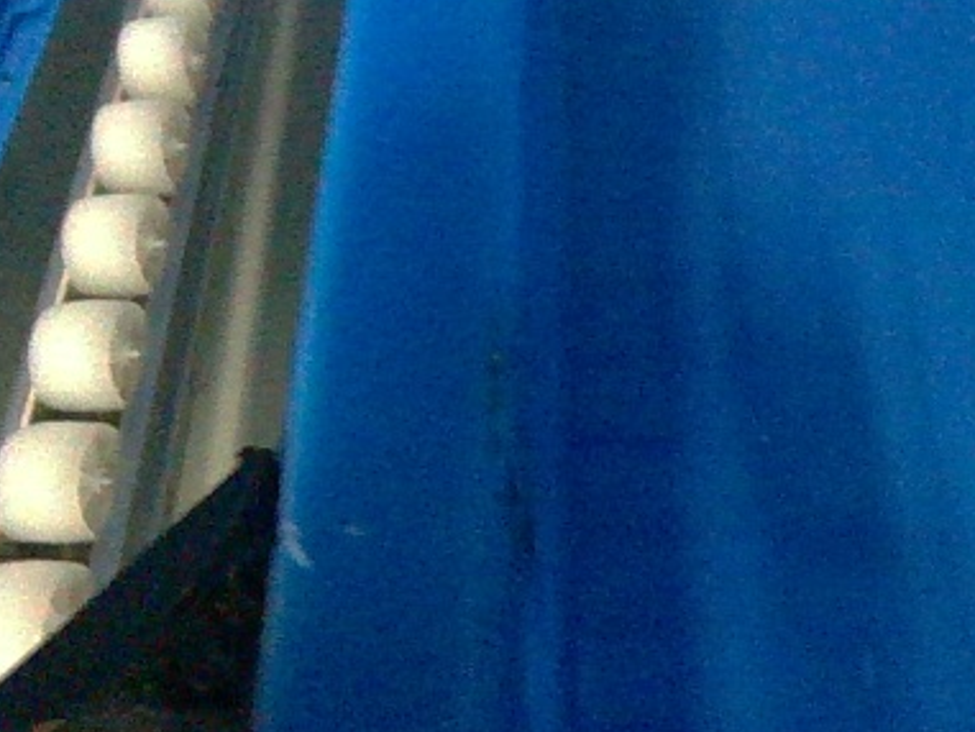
> What gripper opening do I need for the white roll at column 85, row 349?
[1] 1 inch
[2] 2 inches
1
> the depth at the larger blue crate at column 863, row 24?
[1] 1 inch
[2] 3 inches
[3] 6 inches
[4] 11 inches
4
